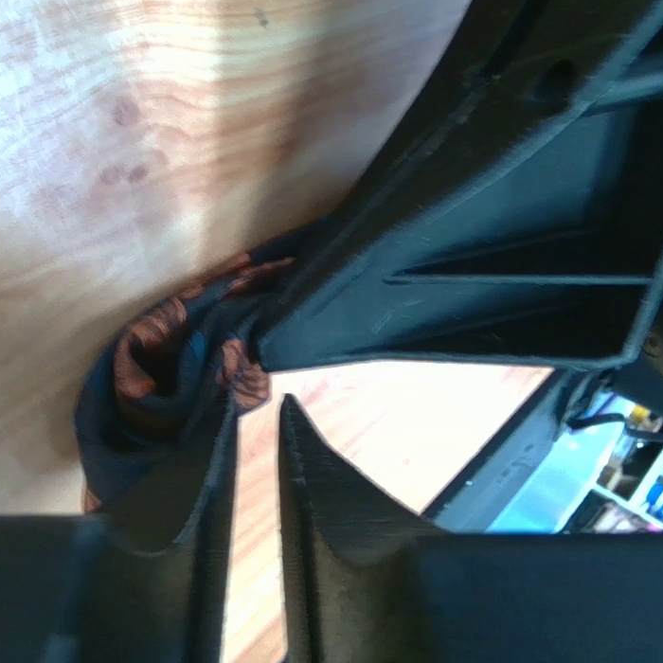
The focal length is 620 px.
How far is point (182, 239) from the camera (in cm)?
12.8
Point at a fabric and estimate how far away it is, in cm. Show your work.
Location: (177, 363)
Edge pixels: (158, 304), (219, 400)
Apparent size = √((219 - 158)² + (400 - 304)²) = 114 px
Physical size ≈ 2.4 cm
Depth = focal length × physical size / apparent size = 620 × 2.4 / 114 = 13.1 cm
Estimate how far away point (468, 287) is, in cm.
13.2
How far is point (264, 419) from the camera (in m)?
0.185
